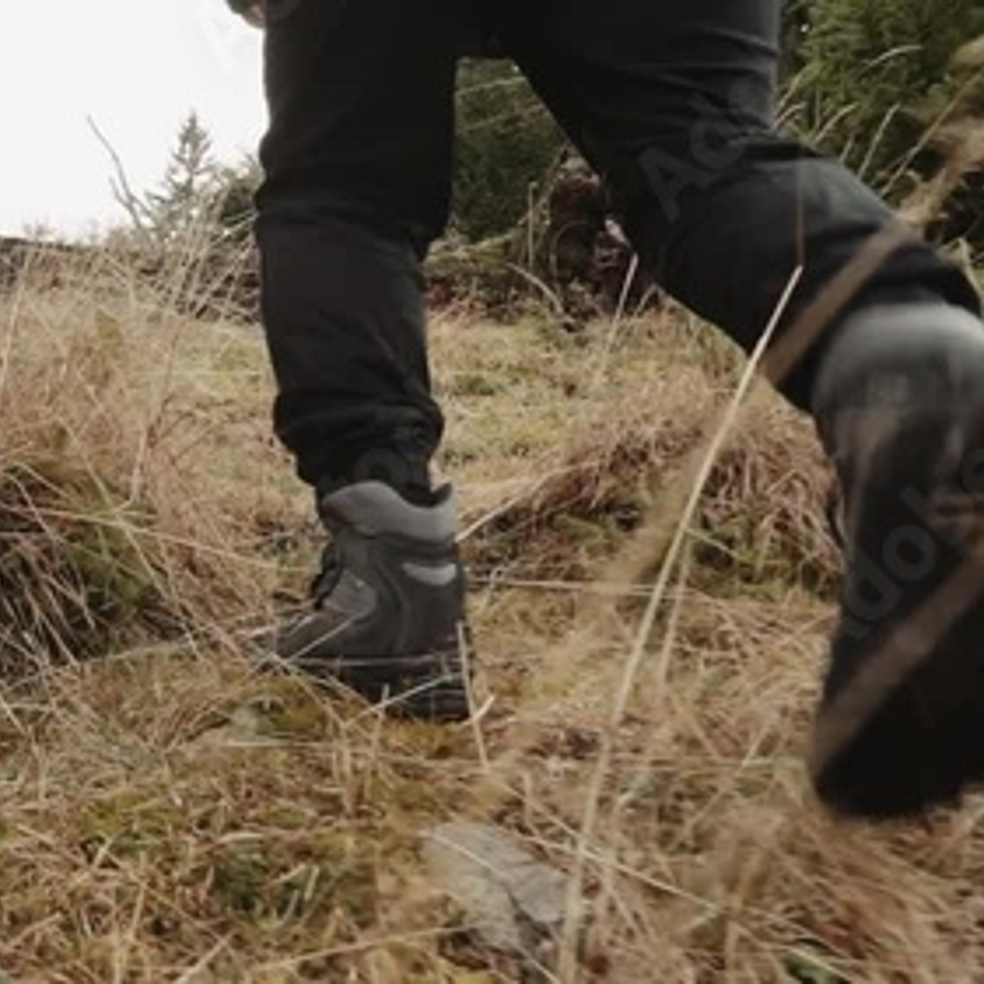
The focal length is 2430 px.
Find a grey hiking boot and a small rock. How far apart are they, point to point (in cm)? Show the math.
Grey hiking boot: pixel (947, 551), depth ≈ 140.3 cm
Small rock: pixel (499, 884), depth ≈ 153.1 cm
Gap across the image ≈ 32.7 cm
Depth gap = 153.1 - 140.3 = 12.8 cm
Straight-line distance = √(gap across the image² + depth gap²) = √(32.7² + 12.8²) = 35.1 cm
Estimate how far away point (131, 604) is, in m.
2.17
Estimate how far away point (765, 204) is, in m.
1.60
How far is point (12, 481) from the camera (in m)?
2.22
